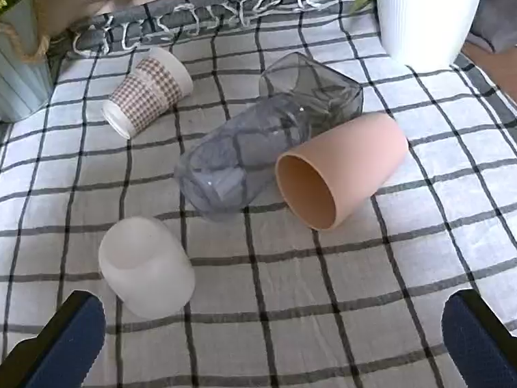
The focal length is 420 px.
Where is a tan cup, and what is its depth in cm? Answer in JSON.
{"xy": [333, 171], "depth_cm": 32.4}
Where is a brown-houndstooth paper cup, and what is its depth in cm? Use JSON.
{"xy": [158, 81], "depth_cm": 44.7}
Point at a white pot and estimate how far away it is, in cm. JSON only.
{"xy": [428, 1], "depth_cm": 43.2}
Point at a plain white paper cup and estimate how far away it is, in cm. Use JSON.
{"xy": [147, 267], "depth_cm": 28.6}
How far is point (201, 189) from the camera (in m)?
0.340
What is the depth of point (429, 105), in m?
0.466
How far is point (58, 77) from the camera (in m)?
0.574
